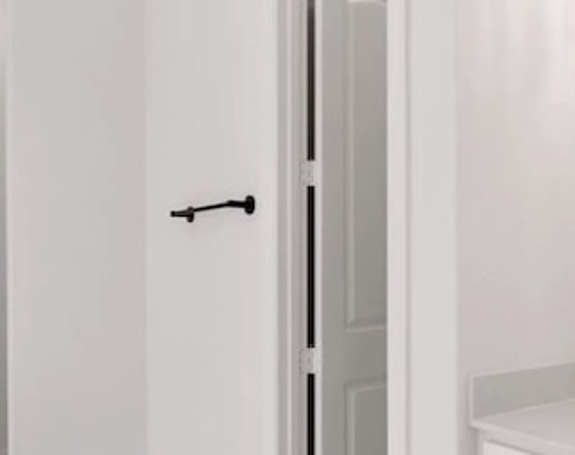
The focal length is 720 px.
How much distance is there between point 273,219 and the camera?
220 centimetres

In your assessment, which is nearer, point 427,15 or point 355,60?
point 427,15

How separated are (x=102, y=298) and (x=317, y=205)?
1251mm

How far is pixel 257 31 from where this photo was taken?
7.44ft

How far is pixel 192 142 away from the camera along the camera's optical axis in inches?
107

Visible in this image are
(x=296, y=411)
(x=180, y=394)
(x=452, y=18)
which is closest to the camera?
(x=452, y=18)

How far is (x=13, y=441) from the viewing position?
2.88 meters

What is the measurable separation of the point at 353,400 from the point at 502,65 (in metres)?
1.23

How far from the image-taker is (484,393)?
5.12 feet

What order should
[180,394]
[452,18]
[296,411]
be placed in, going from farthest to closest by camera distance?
[180,394] → [296,411] → [452,18]

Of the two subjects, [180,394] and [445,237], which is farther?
[180,394]

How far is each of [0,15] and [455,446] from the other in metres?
3.23

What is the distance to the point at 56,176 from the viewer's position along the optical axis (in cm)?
295

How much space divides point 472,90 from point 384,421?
1.33m

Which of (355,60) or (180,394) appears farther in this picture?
(180,394)

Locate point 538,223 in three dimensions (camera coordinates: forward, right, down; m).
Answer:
(1.67, 0.58, -0.01)

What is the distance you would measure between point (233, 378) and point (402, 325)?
947 millimetres

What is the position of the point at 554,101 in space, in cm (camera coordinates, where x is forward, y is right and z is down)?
(170, 63, -30)

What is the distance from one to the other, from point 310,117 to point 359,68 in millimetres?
258

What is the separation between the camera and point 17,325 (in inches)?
113

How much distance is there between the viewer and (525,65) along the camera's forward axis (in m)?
1.64

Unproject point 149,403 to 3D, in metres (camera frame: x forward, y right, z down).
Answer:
(3.15, -0.60, 0.76)

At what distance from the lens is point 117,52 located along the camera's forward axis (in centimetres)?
307
